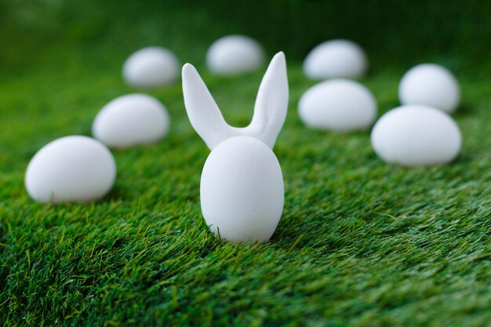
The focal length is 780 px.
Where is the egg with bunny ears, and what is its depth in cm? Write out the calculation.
Pixel: (241, 158)
Endpoints: (244, 241), (272, 59)
Size in pixels = √((272 − 244)² + (241 − 59)²) = 184 px
Actual size ≈ 9.7 cm
Distance = focal length × actual size / size in pixels = 780 × 9.7 / 184 = 41.1 cm
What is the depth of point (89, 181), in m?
0.487
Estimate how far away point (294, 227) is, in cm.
43.9
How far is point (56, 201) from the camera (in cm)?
48.4
